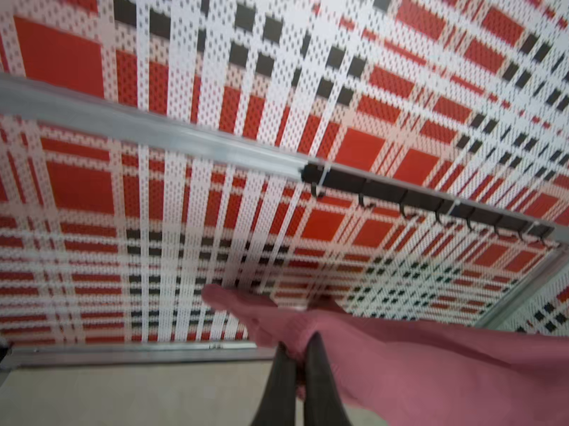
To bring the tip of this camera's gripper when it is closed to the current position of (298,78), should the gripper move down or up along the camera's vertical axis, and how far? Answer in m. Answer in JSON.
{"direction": "up", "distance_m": 0.206}

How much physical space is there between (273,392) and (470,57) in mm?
426

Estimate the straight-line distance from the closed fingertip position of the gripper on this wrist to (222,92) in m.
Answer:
0.28

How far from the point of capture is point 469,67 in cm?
31.4

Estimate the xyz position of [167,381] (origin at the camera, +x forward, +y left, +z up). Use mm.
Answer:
(484, 227, -308)

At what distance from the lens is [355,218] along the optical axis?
1.480 feet

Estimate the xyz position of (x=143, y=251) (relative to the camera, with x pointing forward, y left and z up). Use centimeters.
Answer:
(42.0, 23.6, -6.1)

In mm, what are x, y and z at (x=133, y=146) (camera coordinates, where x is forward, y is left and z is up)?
(317, 192, 79)

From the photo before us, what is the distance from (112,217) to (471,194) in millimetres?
629

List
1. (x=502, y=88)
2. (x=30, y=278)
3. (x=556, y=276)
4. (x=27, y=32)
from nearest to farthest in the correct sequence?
1. (x=27, y=32)
2. (x=502, y=88)
3. (x=30, y=278)
4. (x=556, y=276)

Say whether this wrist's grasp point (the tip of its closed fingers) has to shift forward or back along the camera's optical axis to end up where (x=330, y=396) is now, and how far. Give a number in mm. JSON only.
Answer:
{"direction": "back", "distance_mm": 32}

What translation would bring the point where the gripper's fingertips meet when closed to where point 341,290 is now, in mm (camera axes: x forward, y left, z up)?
(492, -137, -129)

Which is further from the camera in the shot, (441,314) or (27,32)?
(441,314)

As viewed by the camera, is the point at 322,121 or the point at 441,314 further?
the point at 441,314

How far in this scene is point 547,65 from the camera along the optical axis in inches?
12.85

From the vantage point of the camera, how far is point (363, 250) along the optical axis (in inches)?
20.06

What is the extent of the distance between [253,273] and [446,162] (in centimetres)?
40.9

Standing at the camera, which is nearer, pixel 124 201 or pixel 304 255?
pixel 124 201

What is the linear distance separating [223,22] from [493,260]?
0.76 m

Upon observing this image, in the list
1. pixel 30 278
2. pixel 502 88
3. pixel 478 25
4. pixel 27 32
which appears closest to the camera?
pixel 27 32

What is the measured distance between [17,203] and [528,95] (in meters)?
0.75

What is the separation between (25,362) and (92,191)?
0.36 m

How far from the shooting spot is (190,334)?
581mm

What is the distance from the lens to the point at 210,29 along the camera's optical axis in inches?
10.12

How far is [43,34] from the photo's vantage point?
245 millimetres

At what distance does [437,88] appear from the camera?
0.32 metres

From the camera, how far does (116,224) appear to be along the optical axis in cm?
38.2
